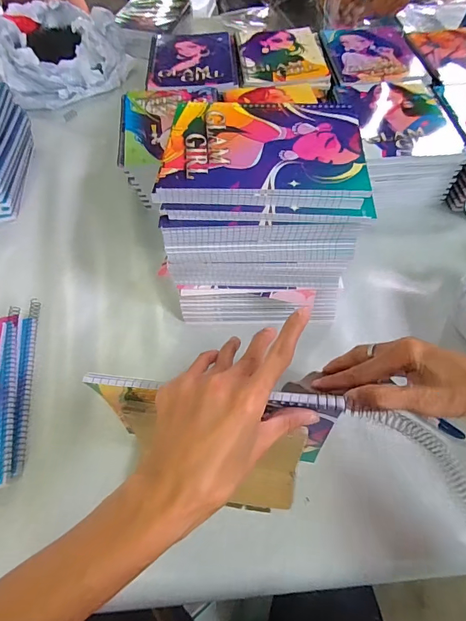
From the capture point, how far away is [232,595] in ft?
1.16

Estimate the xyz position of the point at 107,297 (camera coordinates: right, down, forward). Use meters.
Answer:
(-0.169, -0.017, 0.524)

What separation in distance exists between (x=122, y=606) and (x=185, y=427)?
0.21 meters

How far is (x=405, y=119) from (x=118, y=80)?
623 mm

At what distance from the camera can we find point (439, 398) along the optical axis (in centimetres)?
28.0

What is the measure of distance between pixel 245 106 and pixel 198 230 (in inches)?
6.40

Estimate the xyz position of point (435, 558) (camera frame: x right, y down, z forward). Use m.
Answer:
(0.189, 0.232, 0.364)

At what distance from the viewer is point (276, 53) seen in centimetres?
73.1

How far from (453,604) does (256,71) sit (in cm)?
133.2

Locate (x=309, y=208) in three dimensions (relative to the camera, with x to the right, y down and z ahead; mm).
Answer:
(71, -95, 362)

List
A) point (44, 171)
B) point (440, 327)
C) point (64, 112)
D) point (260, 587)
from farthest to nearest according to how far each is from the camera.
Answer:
point (64, 112), point (44, 171), point (440, 327), point (260, 587)

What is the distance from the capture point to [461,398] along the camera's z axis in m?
0.28

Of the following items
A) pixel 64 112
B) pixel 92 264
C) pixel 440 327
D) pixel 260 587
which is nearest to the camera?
pixel 260 587

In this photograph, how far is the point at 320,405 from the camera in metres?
0.31

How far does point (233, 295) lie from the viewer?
1.584 ft

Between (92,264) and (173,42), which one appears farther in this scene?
(173,42)

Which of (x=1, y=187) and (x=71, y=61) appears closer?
(x=1, y=187)

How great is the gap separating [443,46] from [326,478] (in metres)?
0.81

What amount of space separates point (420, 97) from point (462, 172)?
6.08 inches

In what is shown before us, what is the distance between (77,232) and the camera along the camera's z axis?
1.963 feet

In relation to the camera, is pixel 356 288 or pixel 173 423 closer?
pixel 173 423

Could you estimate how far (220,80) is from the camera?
67.8cm

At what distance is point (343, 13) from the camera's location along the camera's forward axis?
0.88 meters
